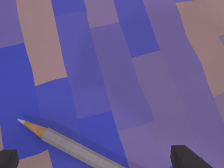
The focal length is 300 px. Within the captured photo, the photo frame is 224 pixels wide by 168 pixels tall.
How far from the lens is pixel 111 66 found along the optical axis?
235mm

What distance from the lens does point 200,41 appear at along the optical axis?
0.805 feet

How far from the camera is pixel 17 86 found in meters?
0.227

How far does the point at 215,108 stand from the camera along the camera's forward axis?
22.6cm

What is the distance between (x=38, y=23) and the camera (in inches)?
9.68
